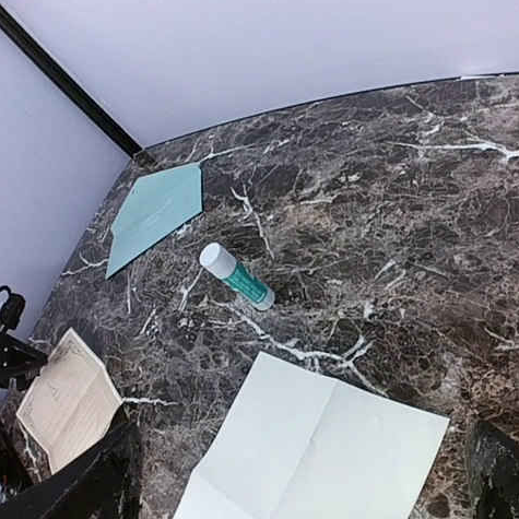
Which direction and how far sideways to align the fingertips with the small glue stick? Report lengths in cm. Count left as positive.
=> 7.2
